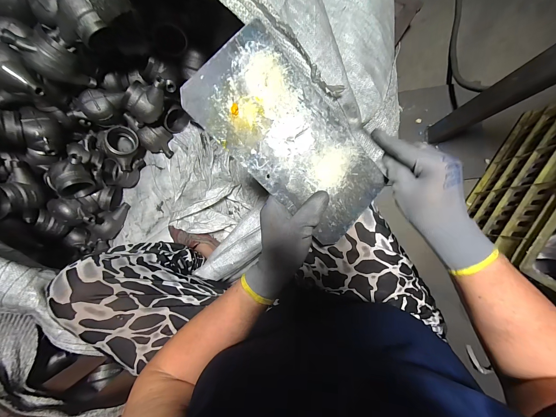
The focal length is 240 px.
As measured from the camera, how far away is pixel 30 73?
0.54 meters

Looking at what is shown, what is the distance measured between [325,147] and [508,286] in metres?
0.23

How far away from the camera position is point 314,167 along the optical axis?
0.904 ft

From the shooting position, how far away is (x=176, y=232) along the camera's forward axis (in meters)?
0.75

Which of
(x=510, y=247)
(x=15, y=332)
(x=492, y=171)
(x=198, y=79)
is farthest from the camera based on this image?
(x=492, y=171)

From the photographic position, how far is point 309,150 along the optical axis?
0.890 feet

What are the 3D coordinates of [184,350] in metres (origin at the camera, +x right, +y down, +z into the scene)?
(-0.109, 0.166, 0.280)

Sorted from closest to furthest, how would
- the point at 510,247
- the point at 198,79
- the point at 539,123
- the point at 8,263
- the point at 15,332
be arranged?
the point at 198,79, the point at 8,263, the point at 15,332, the point at 510,247, the point at 539,123

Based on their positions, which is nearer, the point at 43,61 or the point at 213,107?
the point at 213,107

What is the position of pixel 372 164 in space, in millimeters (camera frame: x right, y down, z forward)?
(116, -54, 297)

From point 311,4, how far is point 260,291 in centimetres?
43.2

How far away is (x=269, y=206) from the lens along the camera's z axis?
26.7 centimetres

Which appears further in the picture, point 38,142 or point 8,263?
point 38,142

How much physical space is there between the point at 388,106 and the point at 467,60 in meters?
0.53

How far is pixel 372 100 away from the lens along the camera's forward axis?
18.49 inches

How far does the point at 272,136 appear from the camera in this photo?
0.26 meters

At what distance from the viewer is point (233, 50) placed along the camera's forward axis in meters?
0.24

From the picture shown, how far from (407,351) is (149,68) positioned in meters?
0.79

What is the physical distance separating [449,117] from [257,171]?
0.63 metres

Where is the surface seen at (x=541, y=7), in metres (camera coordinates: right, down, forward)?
(0.770, -0.589, 0.703)

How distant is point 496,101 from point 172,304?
0.68m

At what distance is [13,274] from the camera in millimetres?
379

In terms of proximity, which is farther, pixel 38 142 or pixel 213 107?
pixel 38 142
